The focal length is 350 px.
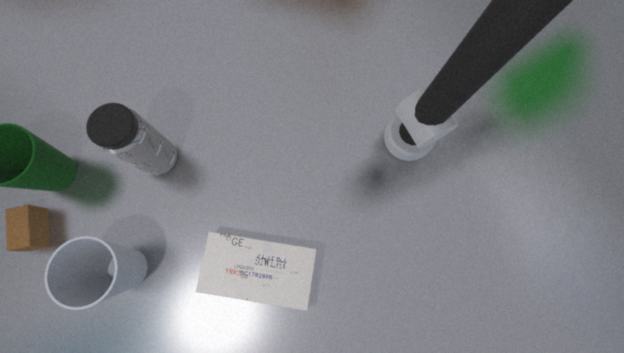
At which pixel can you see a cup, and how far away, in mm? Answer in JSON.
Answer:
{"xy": [92, 272], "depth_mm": 493}

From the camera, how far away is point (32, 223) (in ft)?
1.67

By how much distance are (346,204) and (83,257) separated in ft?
1.26

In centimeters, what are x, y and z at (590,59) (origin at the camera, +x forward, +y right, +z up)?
(63.0, 50.6, 21.3)

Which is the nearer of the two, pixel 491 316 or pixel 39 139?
pixel 39 139

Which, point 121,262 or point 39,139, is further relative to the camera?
point 39,139

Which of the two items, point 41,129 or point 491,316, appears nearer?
point 491,316

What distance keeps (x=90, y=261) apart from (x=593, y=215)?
2.545 feet

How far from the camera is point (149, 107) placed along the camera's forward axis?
590 mm

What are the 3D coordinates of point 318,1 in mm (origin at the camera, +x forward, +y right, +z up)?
(645, 13, 326)

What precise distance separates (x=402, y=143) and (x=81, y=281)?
0.50m

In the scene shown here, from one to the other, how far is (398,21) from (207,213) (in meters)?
0.48

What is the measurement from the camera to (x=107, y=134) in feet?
1.39

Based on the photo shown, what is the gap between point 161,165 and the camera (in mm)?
531

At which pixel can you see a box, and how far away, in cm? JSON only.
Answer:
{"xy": [27, 228], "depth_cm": 50.0}

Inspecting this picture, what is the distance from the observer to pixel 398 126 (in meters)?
0.56

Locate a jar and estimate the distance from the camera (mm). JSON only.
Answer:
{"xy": [130, 138], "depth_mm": 430}

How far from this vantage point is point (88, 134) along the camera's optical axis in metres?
0.42

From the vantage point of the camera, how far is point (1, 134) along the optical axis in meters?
0.48

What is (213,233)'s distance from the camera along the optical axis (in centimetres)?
51.1
